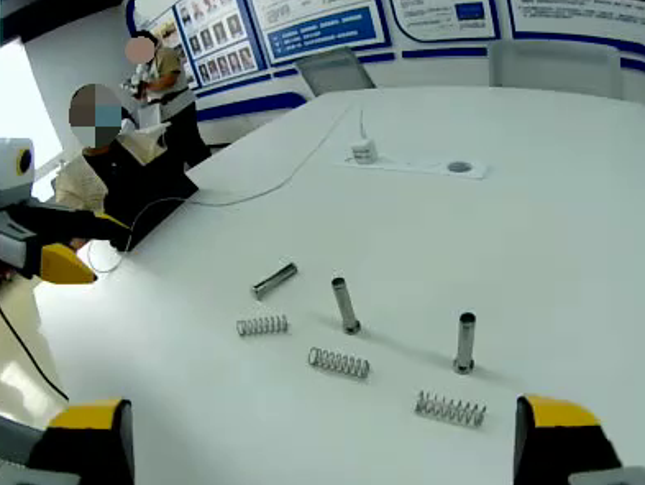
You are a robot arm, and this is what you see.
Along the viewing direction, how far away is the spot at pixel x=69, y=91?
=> Roughly 315.5 cm from the viewpoint.
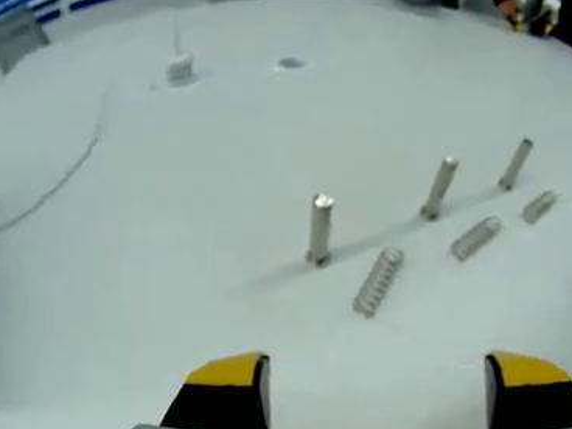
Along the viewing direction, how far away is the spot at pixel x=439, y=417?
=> Roughly 15.1 cm from the viewpoint.
